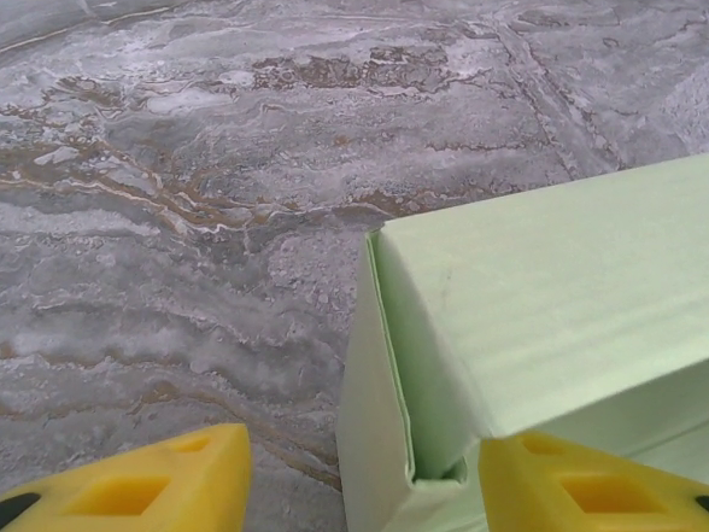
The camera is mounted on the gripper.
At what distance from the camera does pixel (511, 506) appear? Roughly 74 mm.
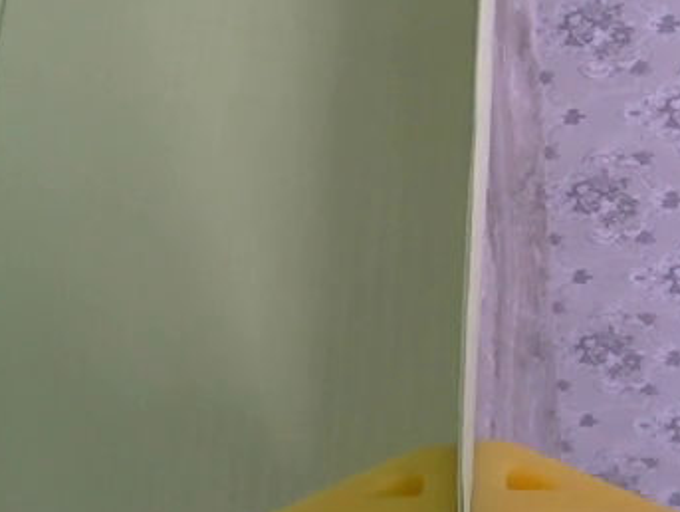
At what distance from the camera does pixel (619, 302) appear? Roughly 535 mm.
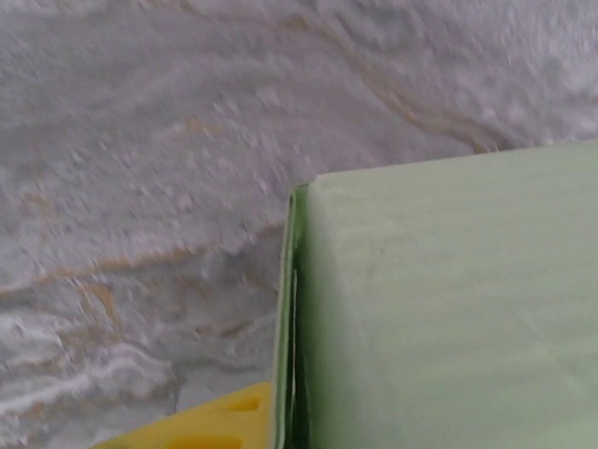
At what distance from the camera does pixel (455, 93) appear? Roughly 217 mm.
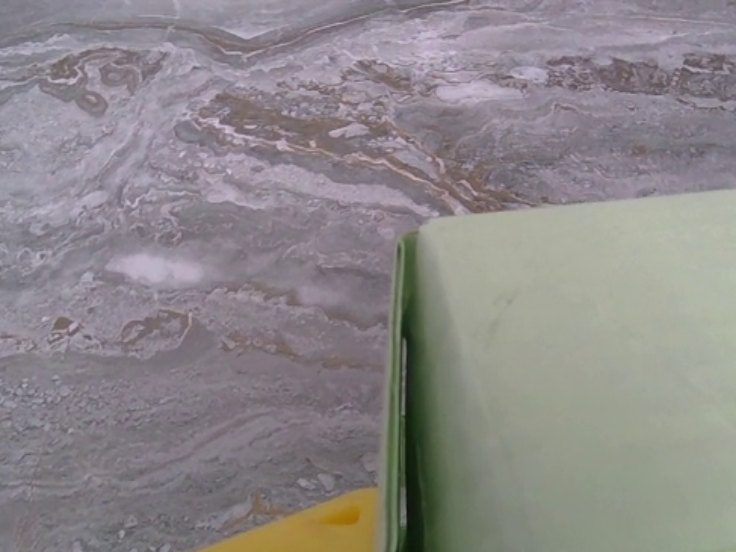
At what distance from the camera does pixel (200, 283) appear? Roughly 206 mm.
